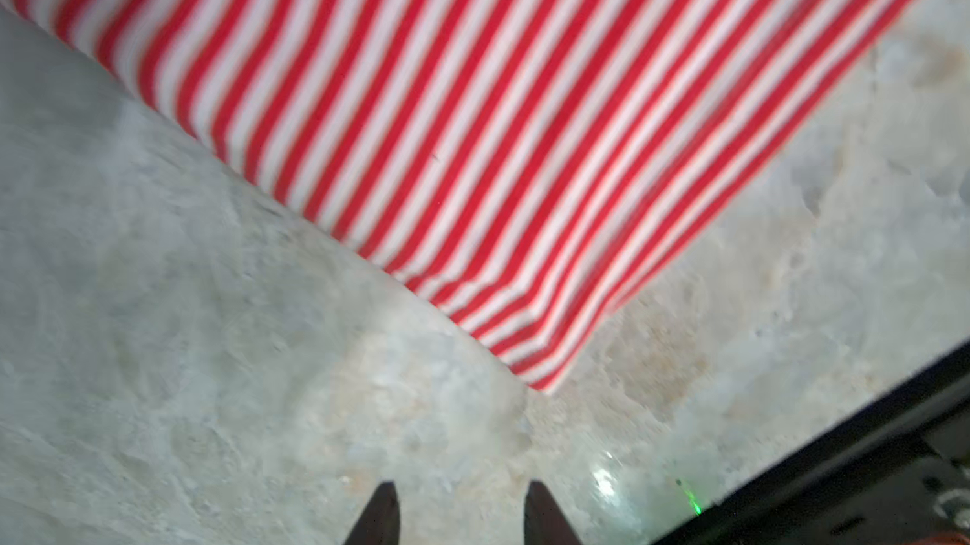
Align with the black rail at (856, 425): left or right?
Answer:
right
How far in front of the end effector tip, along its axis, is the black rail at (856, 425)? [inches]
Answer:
2.6
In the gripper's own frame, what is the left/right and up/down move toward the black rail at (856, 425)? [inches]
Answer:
right by 6.4; down by 2.0
